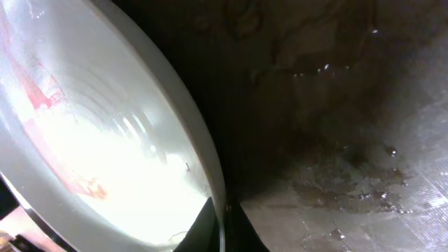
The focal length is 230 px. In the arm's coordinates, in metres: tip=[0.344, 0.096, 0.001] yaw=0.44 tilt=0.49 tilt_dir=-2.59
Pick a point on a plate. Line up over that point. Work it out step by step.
Plate: at (105, 139)
Spot straight below the gripper: (230, 195)
Offset right in the image ≈ -0.087 m
Offset up in the image ≈ 0.002 m
Image right, in the arm's axes = (cos(yaw), sin(yaw)) = (cos(0.44), sin(0.44)) = (0.905, 0.426)
Image up, in the arm's axes = (-sin(yaw), cos(yaw)) = (-0.426, 0.905)
Move = offset right · image right + offset up · image up = -0.087 · (0.905, 0.426) + 0.002 · (-0.426, 0.905) = (-0.080, -0.035) m
Goal = tip + move = (0.344, 0.096) + (-0.080, -0.035) = (0.264, 0.061) m
Distance to move = √((-0.080)² + (-0.035)²) = 0.087 m
Already lined up (within 0.02 m)? 0.087 ≥ 0.02, so no
